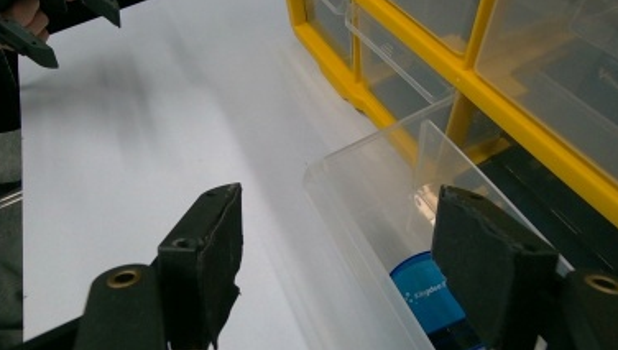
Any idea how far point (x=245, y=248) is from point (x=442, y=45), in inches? 7.8 in
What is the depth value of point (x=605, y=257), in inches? 8.3 in
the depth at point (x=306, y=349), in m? 0.235 m
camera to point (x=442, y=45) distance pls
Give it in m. 0.206 m
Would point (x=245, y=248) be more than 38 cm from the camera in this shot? no
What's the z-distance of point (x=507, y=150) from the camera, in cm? 26.1 cm
